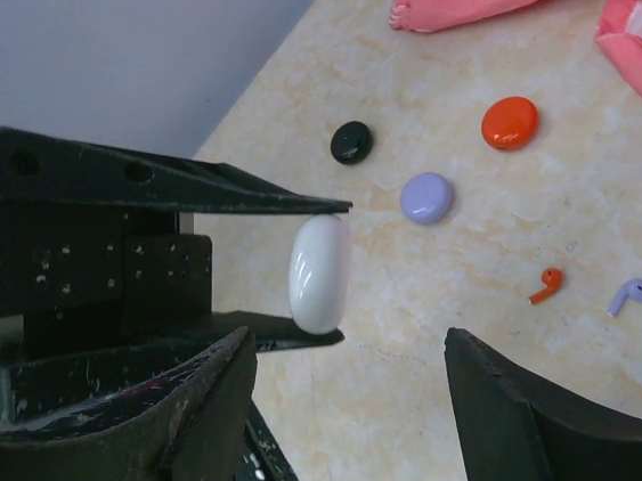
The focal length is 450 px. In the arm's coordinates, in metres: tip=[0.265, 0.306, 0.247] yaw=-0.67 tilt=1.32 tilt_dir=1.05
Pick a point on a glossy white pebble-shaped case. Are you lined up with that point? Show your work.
Glossy white pebble-shaped case: pixel (323, 249)
Spot straight below the gripper: (507, 407)
Gap right in the image ≈ -0.013 m
Gap up in the image ≈ 0.034 m
Image right, in the arm's axes = (cos(yaw), sin(yaw)) = (cos(-0.67), sin(-0.67)) = (0.784, -0.621)
Image up, in the arm's axes = (-sin(yaw), cos(yaw)) = (0.621, 0.784)
Move = gap right × image right + gap up × image up = -0.013 × (0.784, -0.621) + 0.034 × (0.621, 0.784) = (0.011, 0.035) m
New position = tip + move = (0.265, 0.306) + (0.011, 0.035) = (0.276, 0.341) m
Distance to move = √(0.011² + 0.035²) = 0.037 m
Lined up (within 0.02 m)? 0.037 ≥ 0.02, so no
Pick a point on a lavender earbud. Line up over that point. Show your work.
Lavender earbud: pixel (636, 288)
Spot straight below the gripper: (507, 407)
Gap right in the image ≈ 0.100 m
Gap up in the image ≈ 0.072 m
Image right, in the arm's axes = (cos(yaw), sin(yaw)) = (cos(-0.67), sin(-0.67)) = (0.784, -0.621)
Image up, in the arm's axes = (-sin(yaw), cos(yaw)) = (0.621, 0.784)
Move = gap right × image right + gap up × image up = 0.100 × (0.784, -0.621) + 0.072 × (0.621, 0.784) = (0.123, -0.006) m
New position = tip + move = (0.265, 0.306) + (0.123, -0.006) = (0.388, 0.300) m
Distance to move = √(0.123² + (-0.006)²) = 0.123 m
Lined up already (within 0.02 m)? 0.123 ≥ 0.02, so no
